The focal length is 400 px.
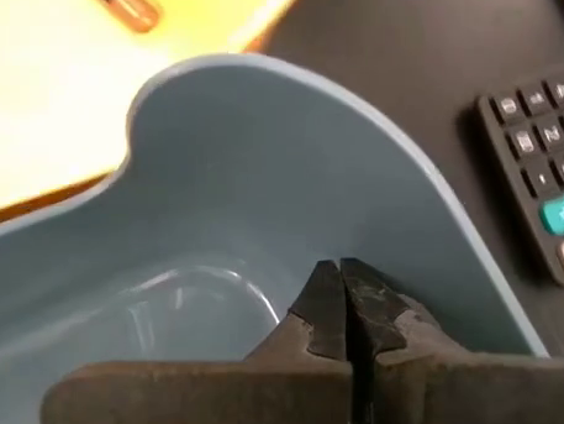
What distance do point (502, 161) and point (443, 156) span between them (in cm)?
3.1

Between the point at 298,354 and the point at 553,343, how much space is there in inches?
8.60

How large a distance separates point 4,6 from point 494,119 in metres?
0.262

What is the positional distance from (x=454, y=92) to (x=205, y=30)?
0.504 ft

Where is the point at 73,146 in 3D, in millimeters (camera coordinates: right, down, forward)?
(-97, -30, 186)

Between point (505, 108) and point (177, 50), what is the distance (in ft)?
0.602

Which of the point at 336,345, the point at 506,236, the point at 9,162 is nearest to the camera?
the point at 336,345

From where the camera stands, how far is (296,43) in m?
0.231

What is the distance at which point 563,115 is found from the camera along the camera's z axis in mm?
223

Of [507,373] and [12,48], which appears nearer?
[507,373]

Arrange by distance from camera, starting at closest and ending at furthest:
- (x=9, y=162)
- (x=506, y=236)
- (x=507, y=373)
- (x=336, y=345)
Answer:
(x=507, y=373), (x=336, y=345), (x=9, y=162), (x=506, y=236)

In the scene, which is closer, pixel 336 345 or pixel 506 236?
pixel 336 345

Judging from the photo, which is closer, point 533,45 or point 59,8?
point 59,8

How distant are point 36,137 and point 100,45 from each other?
5.7 cm

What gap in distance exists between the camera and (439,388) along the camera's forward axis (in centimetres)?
4.5

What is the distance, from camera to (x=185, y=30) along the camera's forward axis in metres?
0.210

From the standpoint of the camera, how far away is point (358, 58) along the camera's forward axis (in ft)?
0.778

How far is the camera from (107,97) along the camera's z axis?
195 millimetres

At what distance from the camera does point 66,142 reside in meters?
0.186

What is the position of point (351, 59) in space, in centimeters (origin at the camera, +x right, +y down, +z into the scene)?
(4.1, -9.0, 23.6)

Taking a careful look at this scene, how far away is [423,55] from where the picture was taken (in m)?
0.248

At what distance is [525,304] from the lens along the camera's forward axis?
0.217 m

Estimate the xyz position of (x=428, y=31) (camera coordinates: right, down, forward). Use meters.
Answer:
(0.095, -0.116, 0.254)
